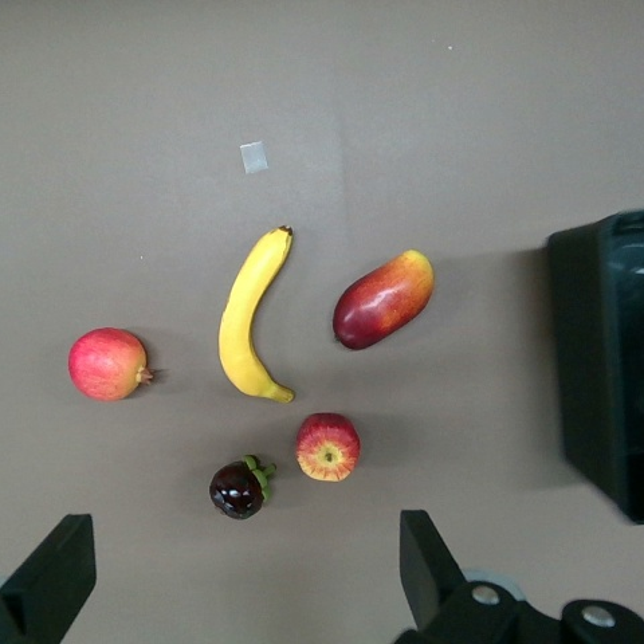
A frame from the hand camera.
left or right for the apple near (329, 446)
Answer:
right
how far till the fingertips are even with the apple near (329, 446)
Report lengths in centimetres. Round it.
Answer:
37
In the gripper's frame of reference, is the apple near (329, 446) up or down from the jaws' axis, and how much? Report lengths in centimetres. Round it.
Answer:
9 down
